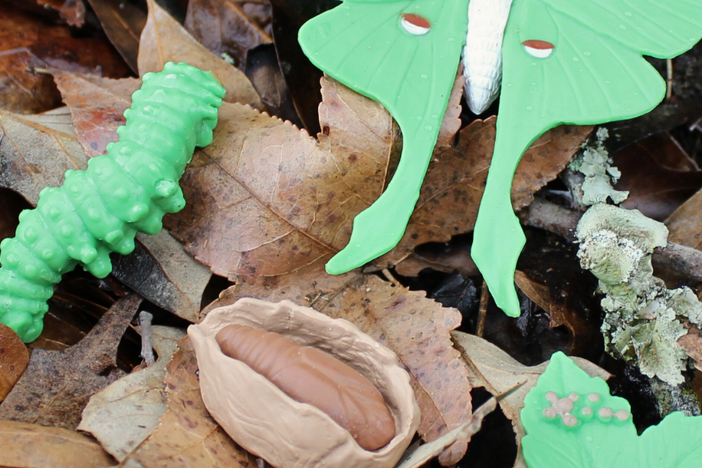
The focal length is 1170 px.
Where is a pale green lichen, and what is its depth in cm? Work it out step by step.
Location: (631, 273)
Edges: (584, 151), (674, 385)
Size in the image = √((674 - 584)² + (385 - 151)²) = 251 px
Real size ≈ 4.9 cm
Depth = focal length · real size / size in the image = 1170 · 4.9 / 251 = 22.8 cm
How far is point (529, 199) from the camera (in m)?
0.239
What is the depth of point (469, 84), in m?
0.236
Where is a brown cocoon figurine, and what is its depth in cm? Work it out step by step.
Location: (291, 413)
Edges: (191, 327), (403, 449)
Size in the image = √((403 - 191)² + (449 - 327)²) = 245 px
Real size ≈ 4.4 cm
Depth = focal length · real size / size in the image = 1170 · 4.4 / 245 = 21.0 cm
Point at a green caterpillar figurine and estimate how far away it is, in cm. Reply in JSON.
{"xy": [109, 195], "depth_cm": 21.9}
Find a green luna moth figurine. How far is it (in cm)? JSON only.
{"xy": [487, 31], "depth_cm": 23.3}
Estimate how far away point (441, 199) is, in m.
0.240
